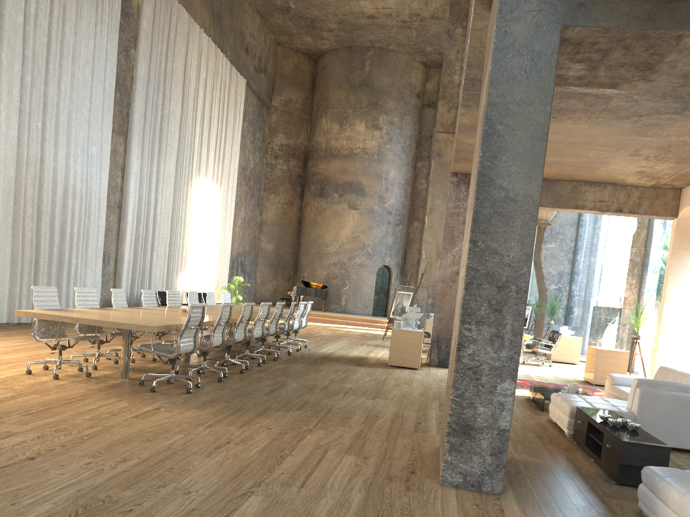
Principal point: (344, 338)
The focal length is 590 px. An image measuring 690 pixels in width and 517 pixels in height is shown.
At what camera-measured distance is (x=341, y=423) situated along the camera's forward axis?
598 centimetres

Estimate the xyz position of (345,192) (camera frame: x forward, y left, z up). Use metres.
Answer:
(25.35, -0.01, 6.24)

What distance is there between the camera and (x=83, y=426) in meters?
4.90

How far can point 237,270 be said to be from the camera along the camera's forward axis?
23864mm

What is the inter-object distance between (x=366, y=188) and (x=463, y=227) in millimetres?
14332

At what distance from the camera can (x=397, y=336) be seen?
36.3ft

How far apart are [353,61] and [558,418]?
72.9 ft

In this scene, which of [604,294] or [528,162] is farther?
[604,294]

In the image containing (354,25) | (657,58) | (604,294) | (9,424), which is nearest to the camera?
(657,58)

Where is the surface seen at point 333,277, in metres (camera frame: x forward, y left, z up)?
(25.67, 0.48, 2.64)

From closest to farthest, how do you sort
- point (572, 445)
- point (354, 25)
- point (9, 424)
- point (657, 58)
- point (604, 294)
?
1. point (657, 58)
2. point (9, 424)
3. point (572, 445)
4. point (354, 25)
5. point (604, 294)

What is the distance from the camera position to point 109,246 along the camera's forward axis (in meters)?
14.4

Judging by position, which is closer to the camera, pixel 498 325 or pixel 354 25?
pixel 498 325

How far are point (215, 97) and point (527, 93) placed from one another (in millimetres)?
17372

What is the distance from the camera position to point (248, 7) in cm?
2181

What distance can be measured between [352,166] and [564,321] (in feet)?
39.1

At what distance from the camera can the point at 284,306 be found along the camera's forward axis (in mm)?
26729

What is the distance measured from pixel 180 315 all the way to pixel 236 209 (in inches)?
615

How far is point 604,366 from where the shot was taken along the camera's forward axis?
11.4 m

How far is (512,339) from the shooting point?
4176mm

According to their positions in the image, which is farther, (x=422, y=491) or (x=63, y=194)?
(x=63, y=194)

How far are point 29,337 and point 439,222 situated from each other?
12.4 metres

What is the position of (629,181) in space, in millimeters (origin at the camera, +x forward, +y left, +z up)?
(10827, -5205, 2875)
